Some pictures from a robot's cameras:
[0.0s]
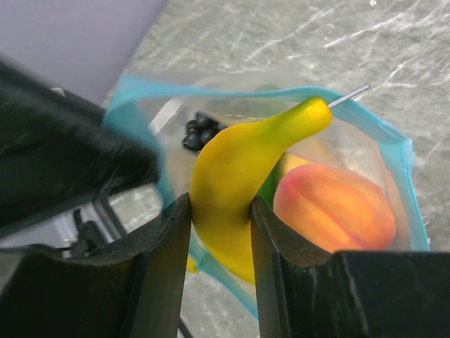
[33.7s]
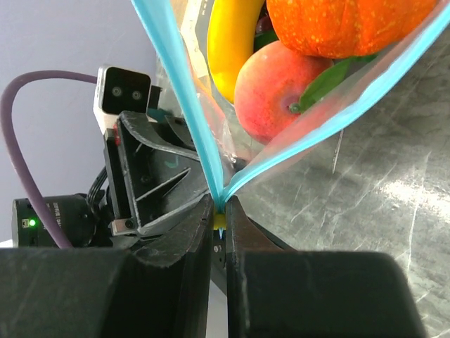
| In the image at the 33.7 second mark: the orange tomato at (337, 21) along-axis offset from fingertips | 6.0 centimeters. |
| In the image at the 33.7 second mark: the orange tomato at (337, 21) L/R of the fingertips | Right. |
